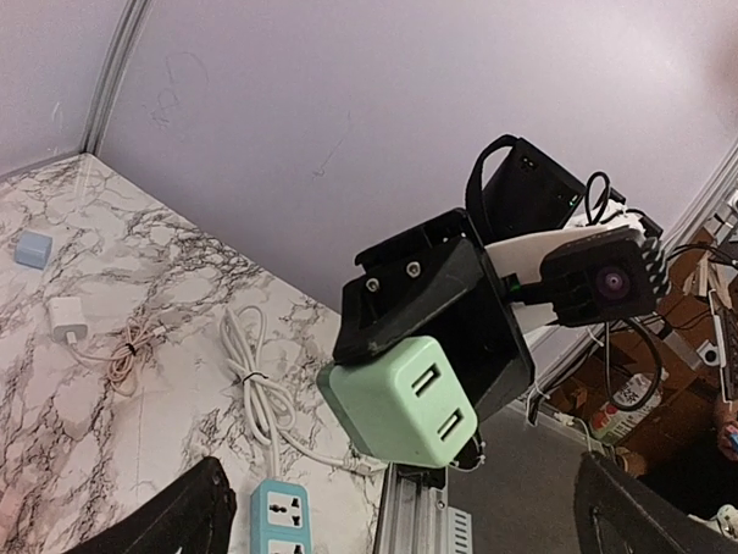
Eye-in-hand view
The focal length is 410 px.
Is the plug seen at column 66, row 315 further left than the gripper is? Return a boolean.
true

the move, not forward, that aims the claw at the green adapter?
right: 0.000 m and up: 0.003 m

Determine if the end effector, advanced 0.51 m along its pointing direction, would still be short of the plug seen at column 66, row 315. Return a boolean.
false

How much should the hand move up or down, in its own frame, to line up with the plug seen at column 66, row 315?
down: 0.098 m

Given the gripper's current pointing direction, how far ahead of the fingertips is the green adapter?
0.026 m

